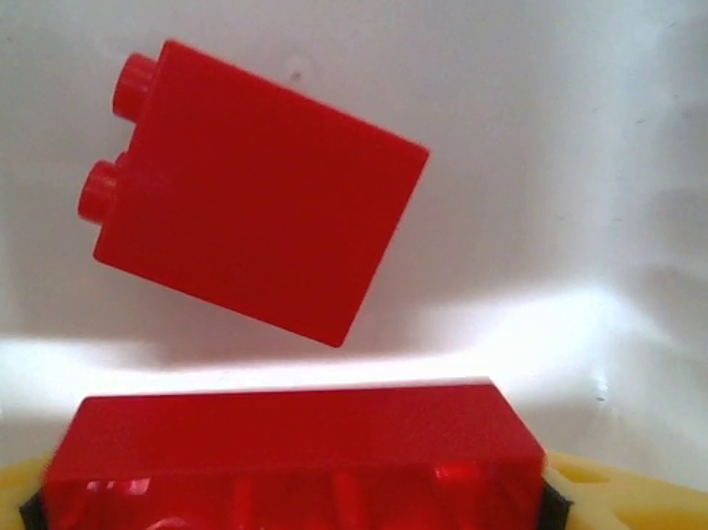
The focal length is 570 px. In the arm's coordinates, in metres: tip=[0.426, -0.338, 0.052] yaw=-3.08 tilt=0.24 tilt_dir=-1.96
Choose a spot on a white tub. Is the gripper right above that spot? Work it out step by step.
White tub: pixel (572, 46)
Where the gripper would land: (293, 475)
Gap right in the image: about 0.056 m
Gap up in the image: about 0.069 m
Image right, in the arm's axes = (cos(yaw), sin(yaw)) = (cos(-3.08), sin(-3.08)) = (-0.998, -0.062)
Image up, in the arm's axes = (-sin(yaw), cos(yaw)) = (0.062, -0.998)
Move = gap right * image right + gap up * image up = 0.056 * (-0.998, -0.062) + 0.069 * (0.062, -0.998) = (-0.052, -0.072) m
Goal = tip + move = (0.426, -0.338) + (-0.052, -0.072) = (0.374, -0.410) m
Distance to move = sqrt((-0.052)^2 + (-0.072)^2) = 0.089 m
Lined up (within 0.02 m)? 0.089 >= 0.02, so no
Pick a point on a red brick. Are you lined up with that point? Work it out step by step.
Red brick: pixel (293, 502)
Where the gripper would land: (293, 475)
Gap right in the image: about -0.002 m
Gap up in the image: about 0.010 m (measured in the arm's xy plane; from this camera angle, the point appears below the landing spot)
Image right, in the arm's axes = (cos(yaw), sin(yaw)) = (cos(-3.08), sin(-3.08)) = (-0.998, -0.062)
Image up, in the arm's axes = (-sin(yaw), cos(yaw)) = (0.062, -0.998)
Move = gap right * image right + gap up * image up = -0.002 * (-0.998, -0.062) + 0.010 * (0.062, -0.998) = (0.003, -0.010) m
Goal = tip + move = (0.426, -0.338) + (0.003, -0.010) = (0.429, -0.348) m
Distance to move = sqrt(0.003^2 + (-0.010)^2) = 0.010 m
Lined up (within 0.02 m)? 0.010 < 0.02, so yes
